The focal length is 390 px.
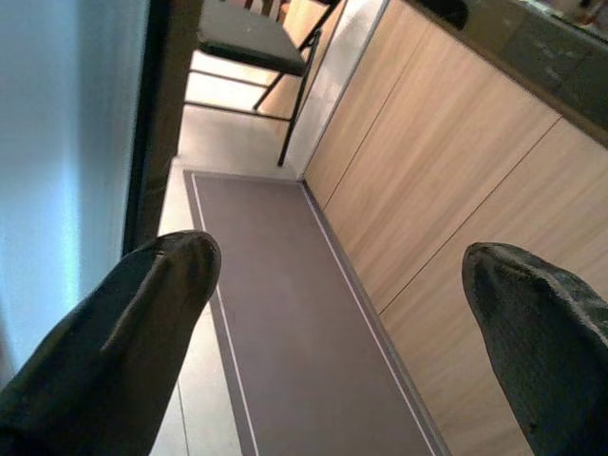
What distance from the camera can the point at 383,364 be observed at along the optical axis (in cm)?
108.3

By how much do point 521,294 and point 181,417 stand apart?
0.88 metres

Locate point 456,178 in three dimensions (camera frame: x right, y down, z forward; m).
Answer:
(0.376, -0.110, 0.947)

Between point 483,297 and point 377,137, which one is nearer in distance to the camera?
point 483,297

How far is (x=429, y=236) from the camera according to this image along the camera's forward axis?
1020mm

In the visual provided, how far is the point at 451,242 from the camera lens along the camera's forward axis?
3.148ft

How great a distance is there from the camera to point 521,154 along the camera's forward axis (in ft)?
2.69

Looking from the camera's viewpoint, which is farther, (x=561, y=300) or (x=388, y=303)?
(x=388, y=303)

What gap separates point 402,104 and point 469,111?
0.23 metres

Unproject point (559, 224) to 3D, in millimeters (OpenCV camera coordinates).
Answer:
(504, 4, 754)

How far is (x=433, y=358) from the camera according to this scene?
39.86 inches

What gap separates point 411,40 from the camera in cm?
106.2

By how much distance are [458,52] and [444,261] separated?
519 mm

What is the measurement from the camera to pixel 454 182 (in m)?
0.95

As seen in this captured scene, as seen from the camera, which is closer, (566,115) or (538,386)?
(538,386)

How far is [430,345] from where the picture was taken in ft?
3.34

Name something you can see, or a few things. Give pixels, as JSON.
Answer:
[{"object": "chair", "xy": [257, 43]}, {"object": "brown floor mat", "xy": [304, 324]}]

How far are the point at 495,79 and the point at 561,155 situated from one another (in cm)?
23.3
